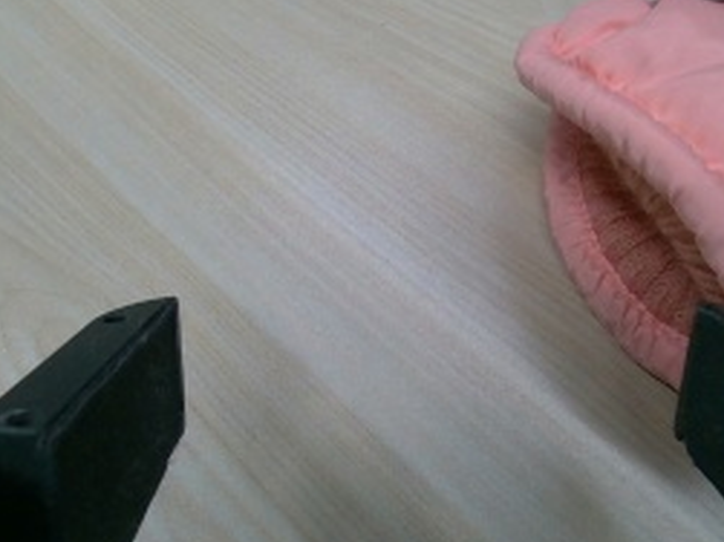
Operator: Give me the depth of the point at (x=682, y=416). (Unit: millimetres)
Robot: 90 mm
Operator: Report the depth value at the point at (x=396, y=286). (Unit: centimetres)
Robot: 14.6 cm
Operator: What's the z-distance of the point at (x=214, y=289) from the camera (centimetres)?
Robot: 14.8 cm
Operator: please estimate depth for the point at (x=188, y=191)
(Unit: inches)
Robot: 6.4 in
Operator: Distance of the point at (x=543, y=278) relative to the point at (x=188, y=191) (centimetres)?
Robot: 9.2 cm
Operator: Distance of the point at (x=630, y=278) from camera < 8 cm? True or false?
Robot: false
